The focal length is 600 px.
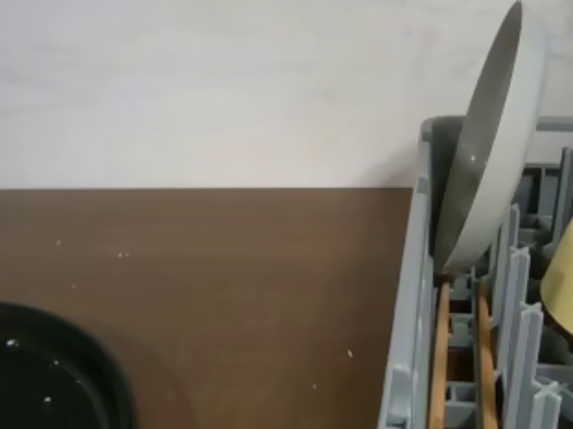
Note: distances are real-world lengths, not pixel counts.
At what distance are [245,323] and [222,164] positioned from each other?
254 mm

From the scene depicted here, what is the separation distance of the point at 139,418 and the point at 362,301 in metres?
0.170

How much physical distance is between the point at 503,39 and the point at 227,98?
1.006ft

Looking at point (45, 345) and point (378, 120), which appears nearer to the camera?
point (45, 345)

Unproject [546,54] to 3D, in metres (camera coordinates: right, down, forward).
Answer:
(0.136, -0.085, 0.302)

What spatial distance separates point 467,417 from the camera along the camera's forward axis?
0.985ft

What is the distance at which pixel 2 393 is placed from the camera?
0.381m

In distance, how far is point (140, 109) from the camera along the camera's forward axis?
63.3cm

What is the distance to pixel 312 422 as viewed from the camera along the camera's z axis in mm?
329

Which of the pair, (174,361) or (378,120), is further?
(378,120)

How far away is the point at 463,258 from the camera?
333mm

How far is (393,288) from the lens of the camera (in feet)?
1.461

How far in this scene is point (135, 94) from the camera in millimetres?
628

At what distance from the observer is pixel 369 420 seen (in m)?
0.324

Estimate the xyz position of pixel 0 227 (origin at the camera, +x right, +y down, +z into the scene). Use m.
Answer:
(-0.266, 0.014, 0.615)

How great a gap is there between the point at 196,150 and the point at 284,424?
37.1 centimetres

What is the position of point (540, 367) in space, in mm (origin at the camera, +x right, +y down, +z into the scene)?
(144, 86, 316)

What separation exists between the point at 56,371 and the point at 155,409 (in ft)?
0.255

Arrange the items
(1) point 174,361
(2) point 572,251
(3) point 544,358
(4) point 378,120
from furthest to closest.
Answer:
(4) point 378,120 > (1) point 174,361 > (3) point 544,358 > (2) point 572,251

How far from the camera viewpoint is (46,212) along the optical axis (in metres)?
0.638

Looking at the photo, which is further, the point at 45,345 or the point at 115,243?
the point at 115,243

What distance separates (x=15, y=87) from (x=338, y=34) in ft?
1.070

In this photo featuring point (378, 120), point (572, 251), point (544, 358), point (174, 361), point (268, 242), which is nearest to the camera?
point (572, 251)
